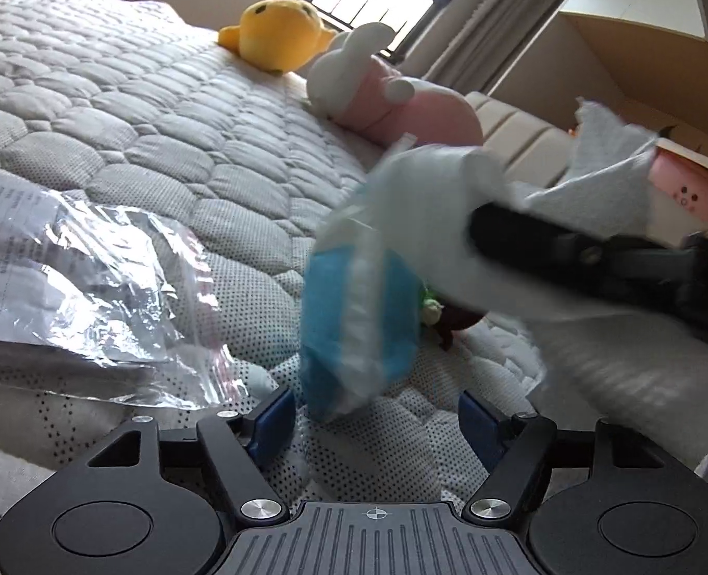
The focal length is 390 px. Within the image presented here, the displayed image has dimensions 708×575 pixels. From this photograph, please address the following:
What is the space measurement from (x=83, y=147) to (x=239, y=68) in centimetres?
64.2

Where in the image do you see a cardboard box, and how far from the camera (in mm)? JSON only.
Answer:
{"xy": [661, 62], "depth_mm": 848}

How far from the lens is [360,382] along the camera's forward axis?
0.13 meters

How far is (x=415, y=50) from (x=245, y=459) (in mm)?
2288

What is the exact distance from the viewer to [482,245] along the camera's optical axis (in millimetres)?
119

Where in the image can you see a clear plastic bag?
(88, 281)

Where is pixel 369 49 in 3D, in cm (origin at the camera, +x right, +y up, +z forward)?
(2.4, 46.8, 66.3)

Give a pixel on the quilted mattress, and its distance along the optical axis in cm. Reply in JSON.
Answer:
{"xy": [166, 114], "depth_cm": 32.6}

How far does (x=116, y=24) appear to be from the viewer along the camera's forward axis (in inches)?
21.15

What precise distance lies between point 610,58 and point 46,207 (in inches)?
70.76

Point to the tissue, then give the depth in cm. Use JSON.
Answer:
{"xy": [443, 203], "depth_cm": 12.2}

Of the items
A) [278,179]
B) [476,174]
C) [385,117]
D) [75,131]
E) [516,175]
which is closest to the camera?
[476,174]

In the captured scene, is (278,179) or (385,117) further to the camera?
(385,117)

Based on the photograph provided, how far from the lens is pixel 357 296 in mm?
134

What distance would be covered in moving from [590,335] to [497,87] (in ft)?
5.03

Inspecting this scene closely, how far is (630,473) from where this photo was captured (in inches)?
2.32

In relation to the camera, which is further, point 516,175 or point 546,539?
point 516,175

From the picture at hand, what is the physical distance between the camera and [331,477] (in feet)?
0.46

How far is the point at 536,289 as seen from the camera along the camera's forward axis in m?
0.11

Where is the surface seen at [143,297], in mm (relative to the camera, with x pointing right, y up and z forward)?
(-93, -4, 154)

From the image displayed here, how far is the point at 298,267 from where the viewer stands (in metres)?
0.25
